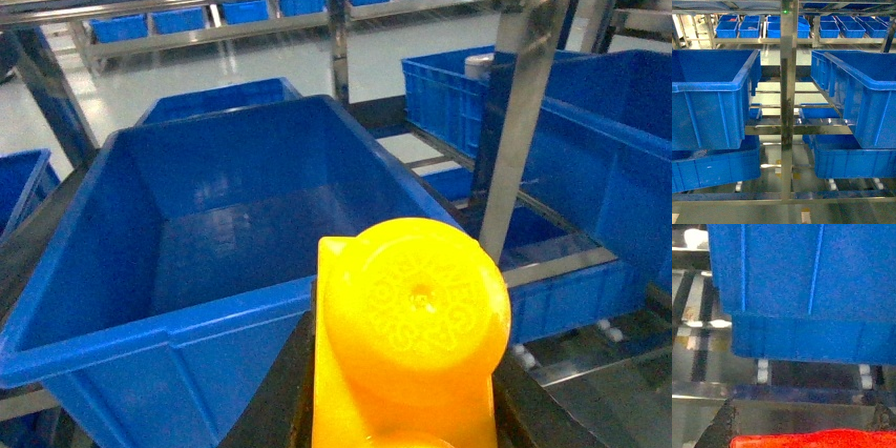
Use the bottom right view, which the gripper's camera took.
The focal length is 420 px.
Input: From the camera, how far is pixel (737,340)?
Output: About 0.915 m.
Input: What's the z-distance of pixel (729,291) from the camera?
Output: 0.413 m, roughly.
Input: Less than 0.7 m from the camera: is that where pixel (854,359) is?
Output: No
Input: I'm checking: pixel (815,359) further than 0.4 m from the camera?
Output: Yes
